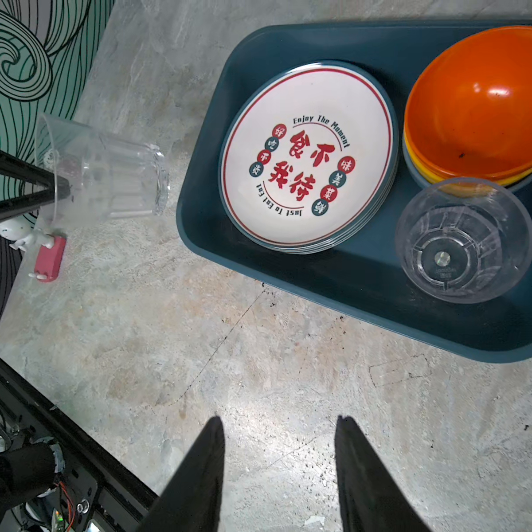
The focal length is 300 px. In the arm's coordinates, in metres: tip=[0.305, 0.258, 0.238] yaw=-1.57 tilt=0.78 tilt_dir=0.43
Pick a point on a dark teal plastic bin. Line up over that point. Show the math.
Dark teal plastic bin: pixel (347, 285)
Going straight down, the gripper lands at: (274, 432)
Offset right in the picture ≈ -0.009 m, ignoring height (the point only appears right of the landing spot because of the viewpoint)
Offset up in the picture ≈ 0.076 m
Picture right, in the arm's axes = (cos(yaw), sin(yaw)) = (cos(-1.57), sin(-1.57)) = (0.001, -1.000)
Picture up, in the arm's axes = (-sin(yaw), cos(yaw)) = (1.000, 0.001)
Move = offset right × picture right + offset up × picture up = -0.009 × (0.001, -1.000) + 0.076 × (1.000, 0.001) = (0.076, 0.009) m
New position = tip + move = (0.305, 0.258) + (0.076, 0.009) = (0.381, 0.267) m
Length of the move = √(0.076² + 0.009²) = 0.077 m
Already lined up (within 0.02 m)? 0.077 ≥ 0.02, so no
